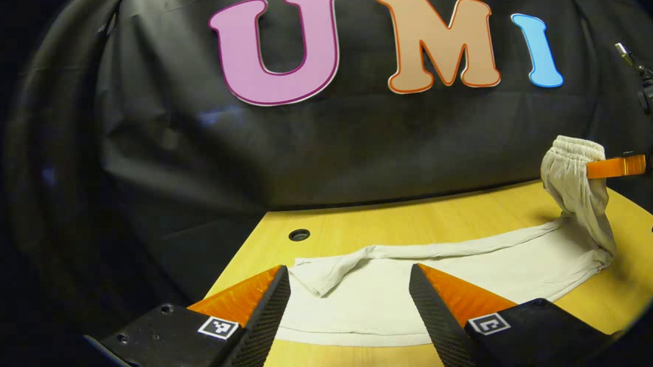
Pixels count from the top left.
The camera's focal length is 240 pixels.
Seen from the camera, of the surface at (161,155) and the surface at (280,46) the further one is the surface at (161,155).
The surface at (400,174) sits 57.9 cm from the camera.
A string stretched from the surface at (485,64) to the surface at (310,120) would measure 47.7 cm.
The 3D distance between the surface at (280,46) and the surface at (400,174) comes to 44.6 cm.
